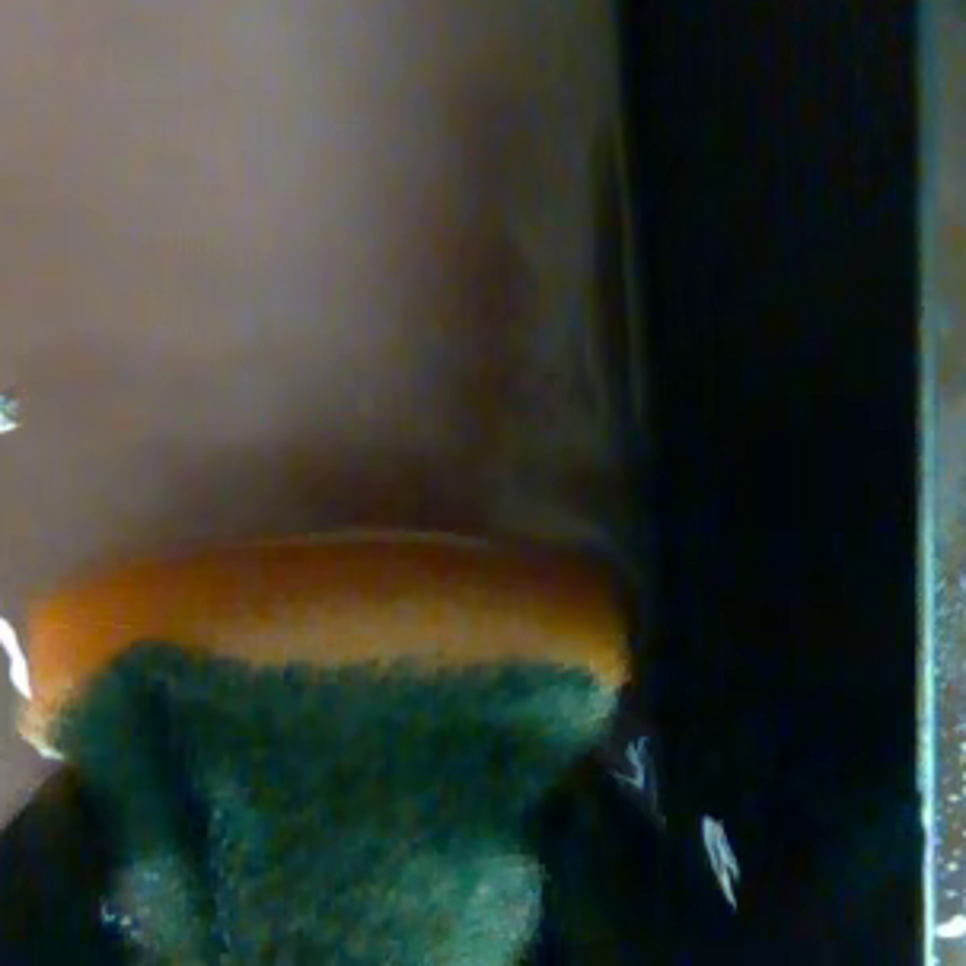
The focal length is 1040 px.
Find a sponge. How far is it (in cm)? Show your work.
Position in the image: (323, 699)
Opposite edges: (49, 749), (588, 749)
Apparent size = 588 − 49 = 539 px
Actual size ≈ 4.3 cm
Distance = focal length × actual size / apparent size = 1040 × 4.3 / 539 = 8.3 cm
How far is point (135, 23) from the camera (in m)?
0.095
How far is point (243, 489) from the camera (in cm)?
10.1
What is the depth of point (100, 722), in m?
0.082
